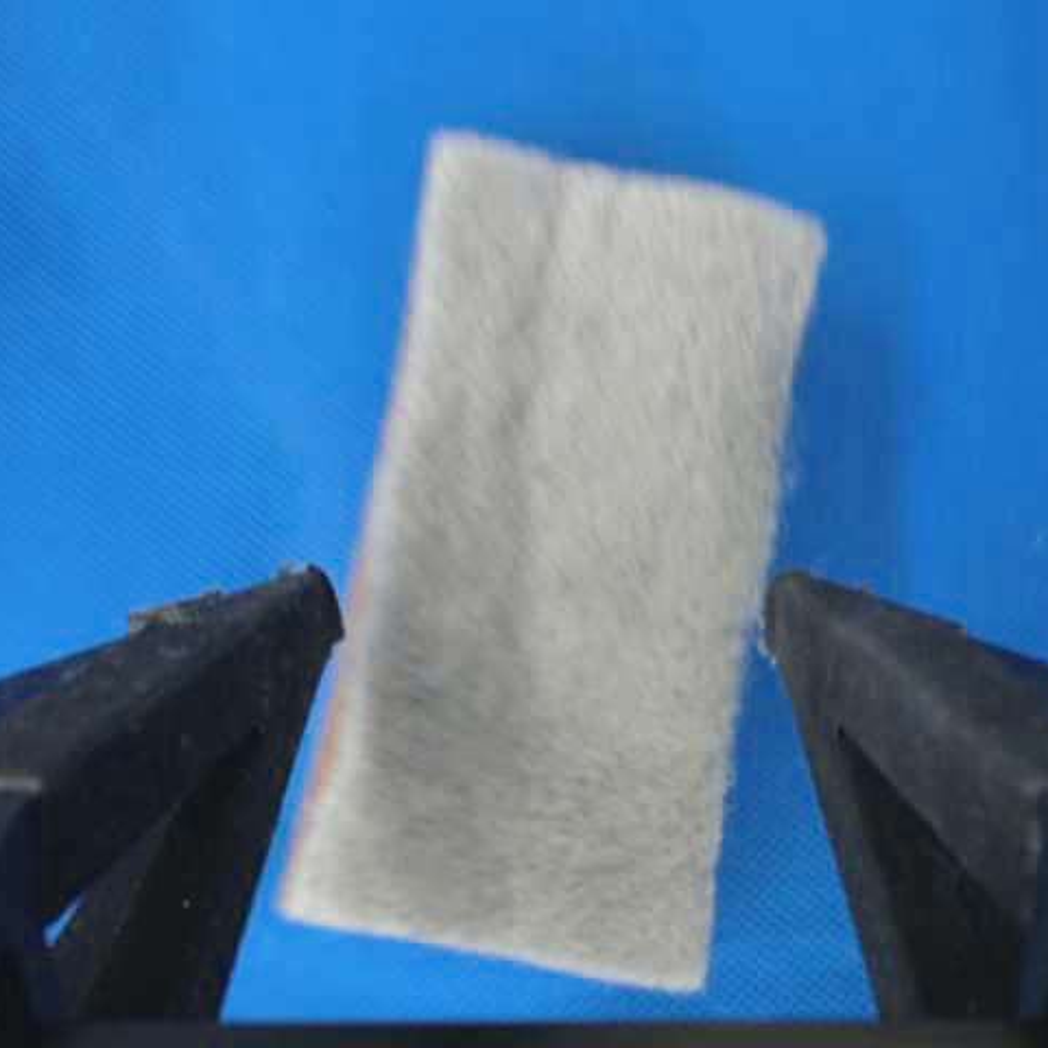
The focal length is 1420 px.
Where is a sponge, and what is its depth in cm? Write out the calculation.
Position in the image: (562, 566)
Endpoints: (490, 952), (640, 174)
Size in the image = √((640 - 490)² + (952 - 174)²) = 792 px
True size ≈ 10.8 cm
Depth = focal length × true size / size in the image = 1420 × 10.8 / 792 = 19.4 cm
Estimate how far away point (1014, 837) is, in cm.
8.9
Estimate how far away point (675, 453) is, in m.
0.20
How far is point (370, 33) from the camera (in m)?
0.23
